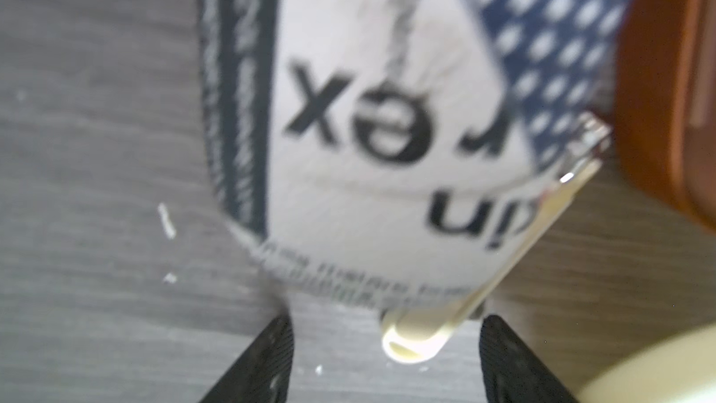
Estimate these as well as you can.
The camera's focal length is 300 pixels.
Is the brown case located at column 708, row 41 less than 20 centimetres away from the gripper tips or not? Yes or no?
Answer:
Yes
